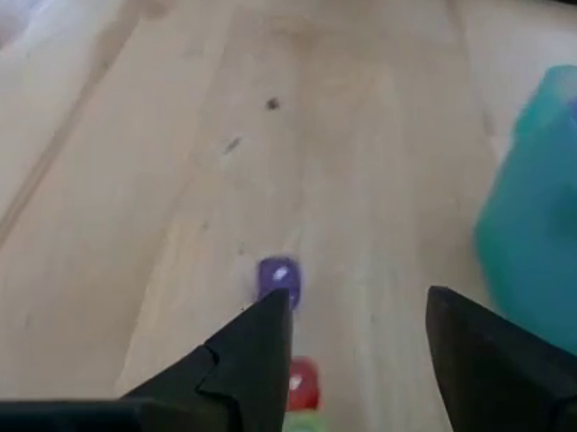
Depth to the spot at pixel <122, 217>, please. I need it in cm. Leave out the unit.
11.9
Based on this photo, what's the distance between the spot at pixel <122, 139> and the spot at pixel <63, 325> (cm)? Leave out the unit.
5.5
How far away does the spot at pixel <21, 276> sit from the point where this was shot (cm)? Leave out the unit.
10.6
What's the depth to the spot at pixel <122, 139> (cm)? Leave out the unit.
13.3
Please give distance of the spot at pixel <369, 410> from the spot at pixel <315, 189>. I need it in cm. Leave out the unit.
6.2
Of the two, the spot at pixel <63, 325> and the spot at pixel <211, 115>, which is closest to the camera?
spot at pixel <63, 325>
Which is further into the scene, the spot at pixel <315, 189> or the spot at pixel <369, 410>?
spot at pixel <315, 189>
